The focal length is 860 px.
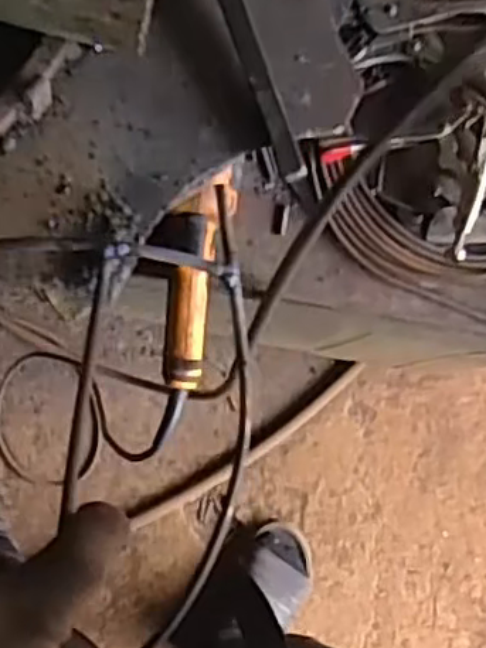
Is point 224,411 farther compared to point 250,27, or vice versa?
point 224,411

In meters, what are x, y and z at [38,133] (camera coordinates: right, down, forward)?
(-0.088, -0.080, 0.384)

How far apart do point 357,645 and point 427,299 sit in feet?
2.21

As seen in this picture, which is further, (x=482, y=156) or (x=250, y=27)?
(x=482, y=156)

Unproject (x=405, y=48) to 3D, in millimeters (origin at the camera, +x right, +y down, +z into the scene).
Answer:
(124, -207, 711)

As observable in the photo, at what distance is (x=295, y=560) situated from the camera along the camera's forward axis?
1.18 metres

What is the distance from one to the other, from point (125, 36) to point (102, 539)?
199mm

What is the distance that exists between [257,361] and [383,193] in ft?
1.76

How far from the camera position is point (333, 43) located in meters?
0.41

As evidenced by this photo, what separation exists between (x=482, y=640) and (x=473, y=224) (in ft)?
2.54

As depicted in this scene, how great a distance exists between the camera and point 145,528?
3.894ft

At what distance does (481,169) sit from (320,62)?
0.34 m

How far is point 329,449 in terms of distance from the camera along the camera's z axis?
1.24 m

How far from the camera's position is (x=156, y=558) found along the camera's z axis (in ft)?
3.90

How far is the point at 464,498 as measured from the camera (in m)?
1.25

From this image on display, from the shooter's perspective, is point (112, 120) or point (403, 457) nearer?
point (112, 120)

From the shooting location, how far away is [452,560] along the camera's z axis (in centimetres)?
123.8

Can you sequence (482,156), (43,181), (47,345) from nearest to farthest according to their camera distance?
(43,181) → (482,156) → (47,345)

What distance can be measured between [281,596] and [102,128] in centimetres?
89.6

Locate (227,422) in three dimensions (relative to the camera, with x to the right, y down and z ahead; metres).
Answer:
(-0.023, 0.142, 1.223)

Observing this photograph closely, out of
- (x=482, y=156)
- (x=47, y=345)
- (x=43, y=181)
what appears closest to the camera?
(x=43, y=181)

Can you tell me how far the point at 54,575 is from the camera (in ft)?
1.01

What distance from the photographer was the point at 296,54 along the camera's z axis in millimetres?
403
